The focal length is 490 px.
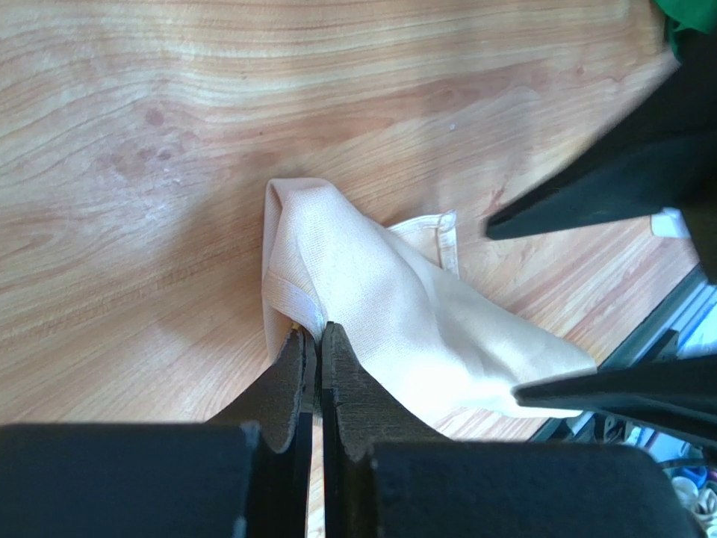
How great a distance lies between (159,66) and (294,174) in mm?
59

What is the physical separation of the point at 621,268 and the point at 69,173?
1.457 ft

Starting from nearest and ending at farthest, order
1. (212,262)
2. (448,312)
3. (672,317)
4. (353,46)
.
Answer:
(212,262) < (353,46) < (448,312) < (672,317)

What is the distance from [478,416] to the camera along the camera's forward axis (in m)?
0.314

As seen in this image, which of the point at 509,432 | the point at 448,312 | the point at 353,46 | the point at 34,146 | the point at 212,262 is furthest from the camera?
the point at 509,432

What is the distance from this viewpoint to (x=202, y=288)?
6.41 inches

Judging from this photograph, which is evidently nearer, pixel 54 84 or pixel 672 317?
pixel 54 84

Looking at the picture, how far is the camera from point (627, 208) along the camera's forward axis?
211 mm

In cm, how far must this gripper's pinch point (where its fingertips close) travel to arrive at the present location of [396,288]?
4.3

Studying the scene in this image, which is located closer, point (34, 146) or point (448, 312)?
point (34, 146)

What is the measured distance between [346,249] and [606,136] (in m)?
0.104

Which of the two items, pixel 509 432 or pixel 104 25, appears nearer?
pixel 104 25

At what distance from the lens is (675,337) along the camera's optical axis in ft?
1.939

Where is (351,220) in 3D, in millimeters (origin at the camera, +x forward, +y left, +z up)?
(170, 3, 17)

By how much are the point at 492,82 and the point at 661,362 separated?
0.527 feet

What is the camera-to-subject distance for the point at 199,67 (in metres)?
0.146

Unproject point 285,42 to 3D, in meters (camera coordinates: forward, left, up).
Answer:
(0.166, 0.025, 0.078)

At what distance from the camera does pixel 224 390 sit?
0.584ft

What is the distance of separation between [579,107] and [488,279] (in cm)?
13.3

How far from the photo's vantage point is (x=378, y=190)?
21.2cm

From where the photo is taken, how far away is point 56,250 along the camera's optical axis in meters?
0.129

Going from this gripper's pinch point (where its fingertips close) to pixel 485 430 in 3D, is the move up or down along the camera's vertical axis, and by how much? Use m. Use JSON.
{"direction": "down", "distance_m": 0.087}

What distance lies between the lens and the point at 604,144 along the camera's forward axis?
0.596 ft

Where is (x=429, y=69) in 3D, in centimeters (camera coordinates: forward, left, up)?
(21.8, -3.1, 8.9)

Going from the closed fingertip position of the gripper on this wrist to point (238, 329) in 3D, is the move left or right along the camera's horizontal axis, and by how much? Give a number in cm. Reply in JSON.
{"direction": "left", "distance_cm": 3.2}

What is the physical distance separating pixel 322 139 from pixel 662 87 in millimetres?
116

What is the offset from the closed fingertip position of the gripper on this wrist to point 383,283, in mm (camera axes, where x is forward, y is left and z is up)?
(28, -21, 15)
